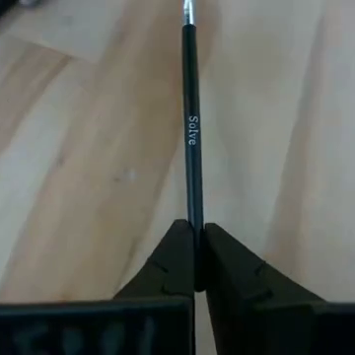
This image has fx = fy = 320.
lens-to-thin dark brush at <190, 129> distance (millimetres): 114
lens-to-point <177, 57> distance (millimetres): 137
lens-to-point <236, 183> distance (millimetres): 125
lens-to-point <300, 293> distance (millimetres): 62
lens-to-point <112, 76> distance (millimetres): 132
lens-to-point <351, 24> distance (millimetres): 151
